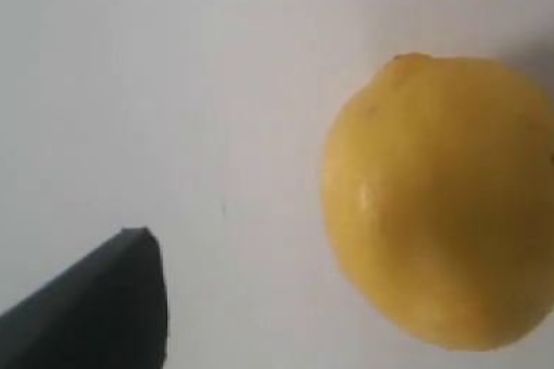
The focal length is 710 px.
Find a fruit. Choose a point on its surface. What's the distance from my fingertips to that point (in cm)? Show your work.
Where the fingertips would meet: pixel (393, 277), depth ~ 12.0 cm
Fruit: pixel (455, 202), depth ~ 13.4 cm
Forward = object depth - fingertip depth = 13.4 - 12.0 = 1.4 cm
Right of the fingertips ~ 1.2 cm
Down from the fingertips ~ -1.0 cm
Total distance = sqrt(forward**2 + right**2 + down**2) = sqrt(1.4**2 + 1.2**2 + (-1.0)**2) = 2.1 cm
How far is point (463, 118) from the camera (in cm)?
13.7
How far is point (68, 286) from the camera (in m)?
0.09
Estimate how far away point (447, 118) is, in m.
0.14
